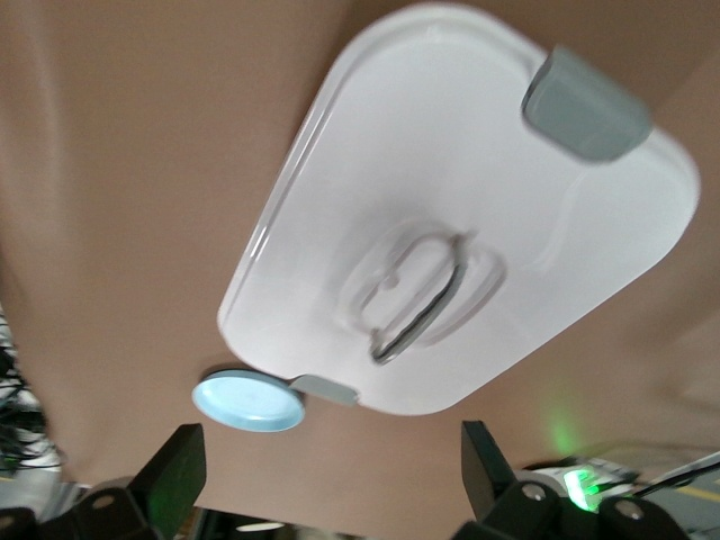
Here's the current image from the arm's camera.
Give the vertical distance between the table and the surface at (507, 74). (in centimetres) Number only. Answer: 15.6
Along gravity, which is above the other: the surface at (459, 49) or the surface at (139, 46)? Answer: surface at (459, 49)
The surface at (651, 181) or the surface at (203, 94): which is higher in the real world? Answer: surface at (651, 181)
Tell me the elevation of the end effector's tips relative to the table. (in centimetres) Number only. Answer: 29.1
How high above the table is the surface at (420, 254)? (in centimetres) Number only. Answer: 15.0
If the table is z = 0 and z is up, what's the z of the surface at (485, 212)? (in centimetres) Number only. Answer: 15.4
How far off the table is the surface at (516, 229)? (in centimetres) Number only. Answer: 15.4
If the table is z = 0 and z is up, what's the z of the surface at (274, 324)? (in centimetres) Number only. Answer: 15.1
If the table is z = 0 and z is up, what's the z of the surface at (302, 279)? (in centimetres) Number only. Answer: 14.9
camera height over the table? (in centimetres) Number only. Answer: 36.6
